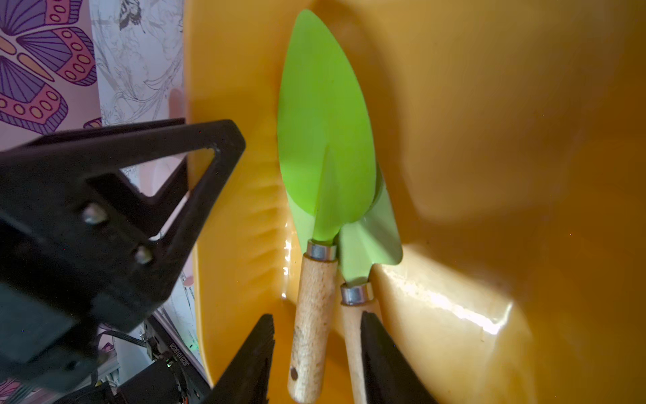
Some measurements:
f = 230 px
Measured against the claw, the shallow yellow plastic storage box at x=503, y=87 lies right.
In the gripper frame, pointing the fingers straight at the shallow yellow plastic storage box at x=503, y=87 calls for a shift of 7.3 centimeters to the right and 8.4 centimeters up.
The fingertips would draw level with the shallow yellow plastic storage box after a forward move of 3.7 centimeters.
